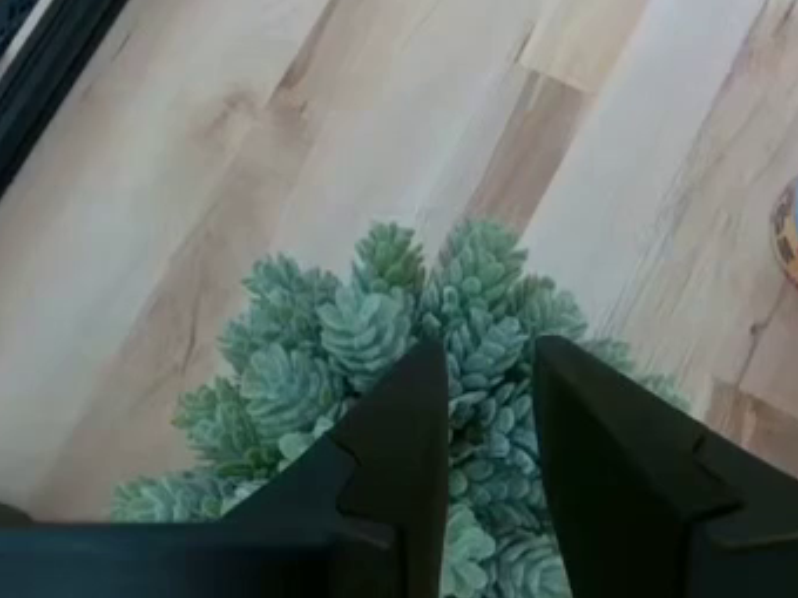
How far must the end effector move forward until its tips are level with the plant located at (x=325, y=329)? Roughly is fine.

7 centimeters.

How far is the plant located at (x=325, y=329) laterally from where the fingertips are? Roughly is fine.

Left by 3 centimeters.

